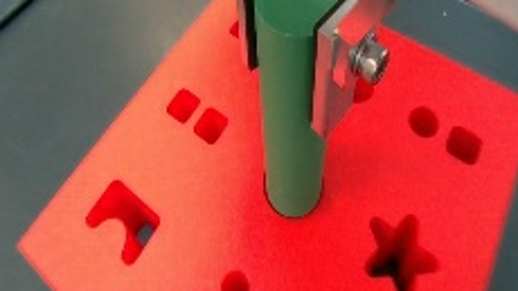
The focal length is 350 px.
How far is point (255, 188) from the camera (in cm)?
20.7
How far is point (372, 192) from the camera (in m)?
0.200
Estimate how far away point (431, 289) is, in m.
0.176
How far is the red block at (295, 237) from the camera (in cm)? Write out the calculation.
True span ≈ 24.2 cm
Opposite edges: (69, 176), (484, 289)
Span in the image = sqrt((484 - 69)^2 + (289 - 176)^2) = 430 px
Depth = focal length * true span / span in the image = 350 * 24.2 / 430 = 19.7 cm
